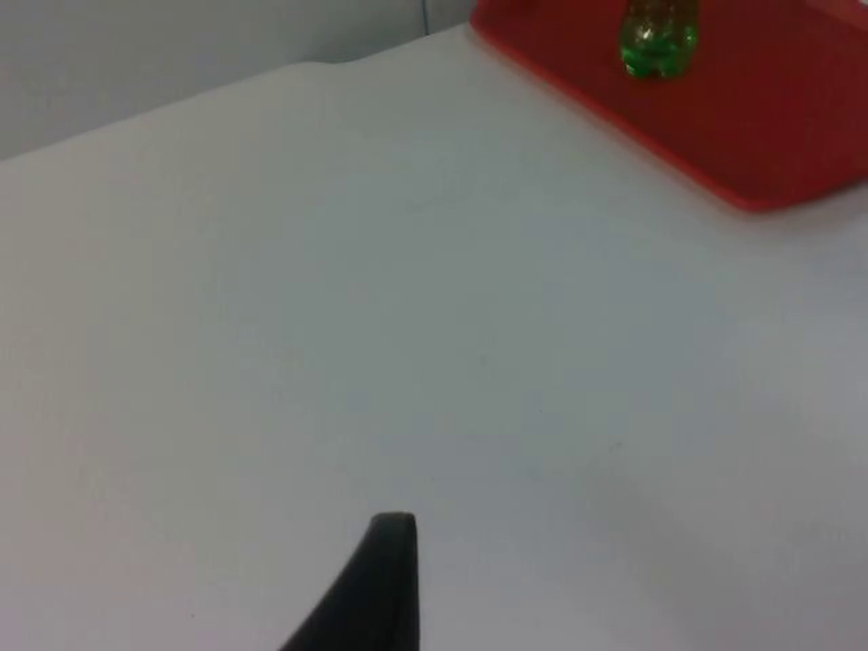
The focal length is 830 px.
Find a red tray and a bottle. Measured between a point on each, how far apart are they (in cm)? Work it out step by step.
Red tray: at (764, 121), depth: about 62.6 cm
Bottle: at (658, 34), depth: about 64.5 cm
Gap across the image: about 10.3 cm
Depth gap = 64.5 - 62.6 = 1.9 cm
Total distance = sqrt(gap across the image^2 + depth gap^2) = sqrt(10.3^2 + 1.9^2) = 10.5 cm
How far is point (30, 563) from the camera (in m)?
0.441
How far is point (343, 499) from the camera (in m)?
0.449
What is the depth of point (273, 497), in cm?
45.4
